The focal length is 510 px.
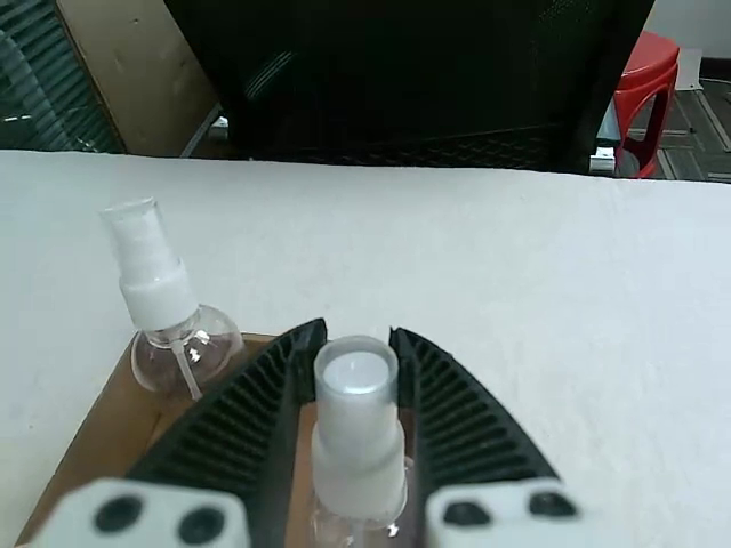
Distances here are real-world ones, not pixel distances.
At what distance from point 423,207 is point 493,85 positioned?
196 mm

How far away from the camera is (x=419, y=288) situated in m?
0.331

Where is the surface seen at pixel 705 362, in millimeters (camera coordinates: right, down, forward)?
(178, 48, 280)

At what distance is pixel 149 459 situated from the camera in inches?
3.40

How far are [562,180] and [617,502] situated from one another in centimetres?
24.5

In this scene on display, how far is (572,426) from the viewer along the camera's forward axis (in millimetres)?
256

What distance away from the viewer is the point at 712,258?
1.101 ft

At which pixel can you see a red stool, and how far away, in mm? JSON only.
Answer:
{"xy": [645, 80], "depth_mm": 1161}

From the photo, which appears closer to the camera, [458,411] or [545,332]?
[458,411]

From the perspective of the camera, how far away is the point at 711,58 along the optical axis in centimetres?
191.8

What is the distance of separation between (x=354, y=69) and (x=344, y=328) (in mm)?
308

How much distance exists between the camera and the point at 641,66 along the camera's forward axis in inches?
45.11

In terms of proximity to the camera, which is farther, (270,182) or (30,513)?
(270,182)

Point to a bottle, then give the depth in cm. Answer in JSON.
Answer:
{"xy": [356, 428], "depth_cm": 12.7}

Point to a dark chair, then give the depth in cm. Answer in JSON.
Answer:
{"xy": [411, 69], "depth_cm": 50.2}

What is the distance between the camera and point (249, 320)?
323 millimetres

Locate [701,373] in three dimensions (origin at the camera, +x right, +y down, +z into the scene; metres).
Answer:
(0.173, 0.053, 0.275)

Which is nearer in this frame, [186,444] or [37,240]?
[186,444]

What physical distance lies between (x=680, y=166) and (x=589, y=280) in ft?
5.096

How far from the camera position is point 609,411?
26.1cm
